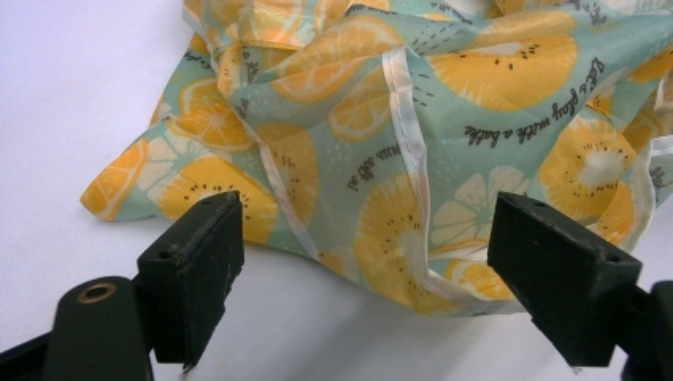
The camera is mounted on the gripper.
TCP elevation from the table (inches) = 1.8
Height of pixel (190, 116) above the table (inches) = 0.6
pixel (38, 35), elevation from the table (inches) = 0.0
